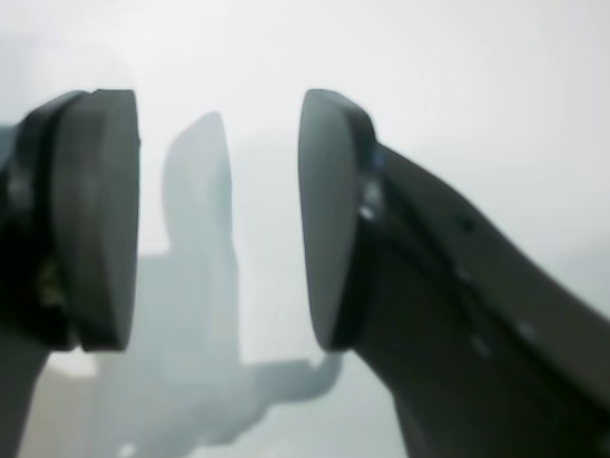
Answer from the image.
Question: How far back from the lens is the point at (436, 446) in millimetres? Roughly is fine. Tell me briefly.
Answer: About 80 mm from the camera.

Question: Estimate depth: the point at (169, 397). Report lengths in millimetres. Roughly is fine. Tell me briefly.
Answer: That's 174 mm.

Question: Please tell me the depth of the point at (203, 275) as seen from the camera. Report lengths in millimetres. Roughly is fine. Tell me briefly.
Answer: Roughly 165 mm from the viewpoint.

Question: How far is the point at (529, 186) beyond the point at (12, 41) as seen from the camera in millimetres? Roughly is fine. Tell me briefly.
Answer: 74 mm, approximately.

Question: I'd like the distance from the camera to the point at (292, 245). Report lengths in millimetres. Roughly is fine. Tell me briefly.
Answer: The depth is 173 mm.

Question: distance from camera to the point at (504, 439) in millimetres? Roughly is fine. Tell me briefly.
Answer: Somewhere near 65 mm.

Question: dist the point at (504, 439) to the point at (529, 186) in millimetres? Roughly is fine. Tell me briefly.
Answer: I'd say 148 mm.

